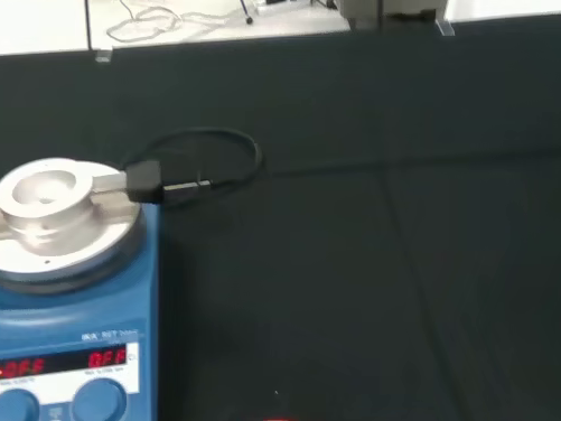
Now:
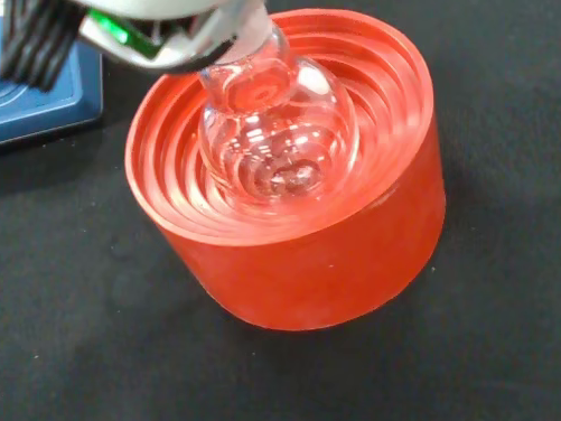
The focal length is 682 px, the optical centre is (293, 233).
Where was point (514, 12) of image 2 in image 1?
[382, 408]
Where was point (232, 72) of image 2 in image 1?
out of view
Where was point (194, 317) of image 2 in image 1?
out of view
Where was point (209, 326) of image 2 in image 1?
out of view
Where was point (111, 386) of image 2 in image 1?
out of view
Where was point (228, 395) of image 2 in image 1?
out of view
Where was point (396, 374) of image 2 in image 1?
out of view
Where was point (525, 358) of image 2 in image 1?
out of view
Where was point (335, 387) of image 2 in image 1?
out of view
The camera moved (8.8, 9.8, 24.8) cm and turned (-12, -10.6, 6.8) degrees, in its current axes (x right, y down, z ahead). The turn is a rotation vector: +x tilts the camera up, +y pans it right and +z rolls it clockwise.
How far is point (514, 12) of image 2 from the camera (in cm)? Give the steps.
Same point in image 1: (382, 408)
Lens distortion: small
Corrected for the turn = (382, 408) rotated by (12, 10.6, -6.8) degrees = (523, 246)
Parallax in y = 246 − 12 = 234 px
Pixels from centre = 246 − 233 = 13 px
Depth = (focal length × move down − pixels from centre × move ahead) / parallax = (682 × 9.8 − 13 × 24.8) / 234 = (6683.6 − 322.4) / 234 = 6361.2 / 234 = 27.2 cm
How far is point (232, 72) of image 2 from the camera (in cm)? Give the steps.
Same point in image 1: out of view, so can't triangulate
Depth by eye ≈ 18.6 cm
